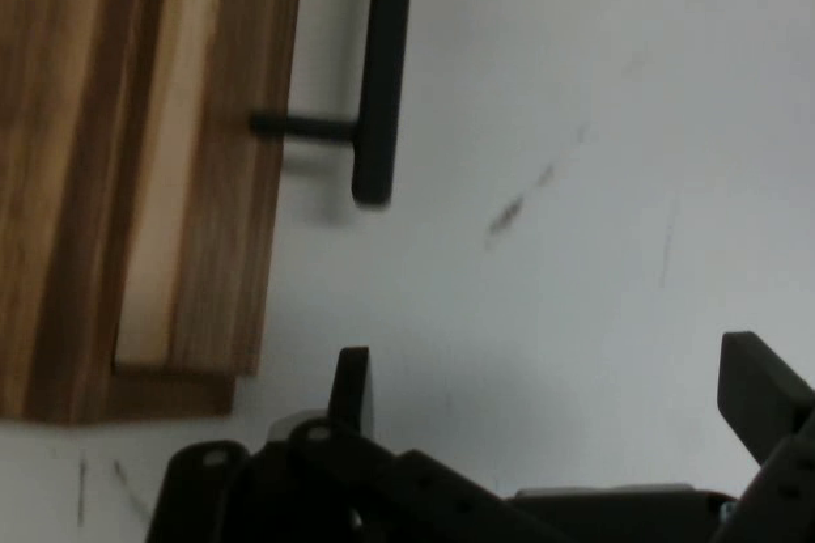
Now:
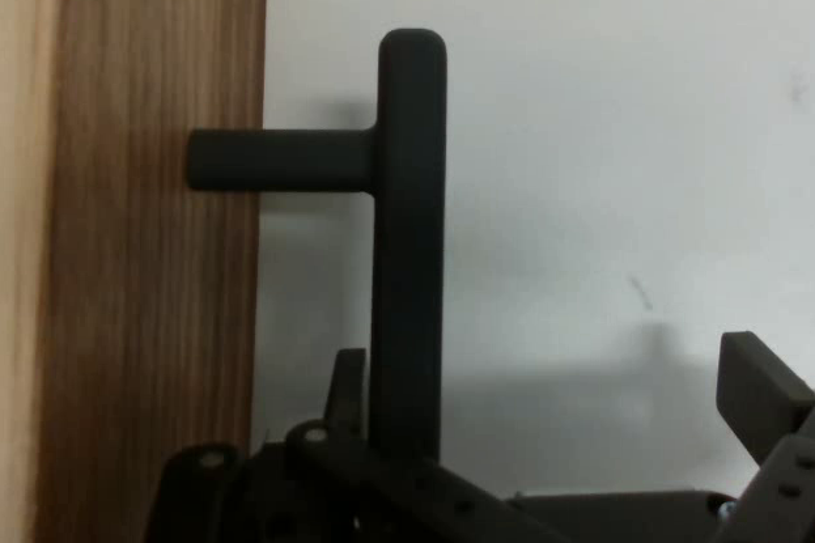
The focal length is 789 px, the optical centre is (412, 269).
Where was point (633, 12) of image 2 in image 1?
out of view
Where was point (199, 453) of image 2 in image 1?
on the gripper
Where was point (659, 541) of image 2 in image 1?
on the gripper
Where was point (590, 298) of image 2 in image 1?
out of view
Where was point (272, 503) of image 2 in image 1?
moved
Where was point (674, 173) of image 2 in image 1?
out of view
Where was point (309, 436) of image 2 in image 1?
on the gripper
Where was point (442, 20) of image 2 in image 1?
out of view
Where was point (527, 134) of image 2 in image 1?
out of view
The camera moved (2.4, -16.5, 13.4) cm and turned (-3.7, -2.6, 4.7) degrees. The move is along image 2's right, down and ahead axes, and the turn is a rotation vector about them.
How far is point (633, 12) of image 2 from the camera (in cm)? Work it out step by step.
Match in image 1: out of view, so can't triangulate
Depth by eye ~ 22.5 cm
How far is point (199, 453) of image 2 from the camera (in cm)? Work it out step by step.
Match in image 1: it moves with the camera, so can't triangulate
Depth by eye ~ 13.0 cm
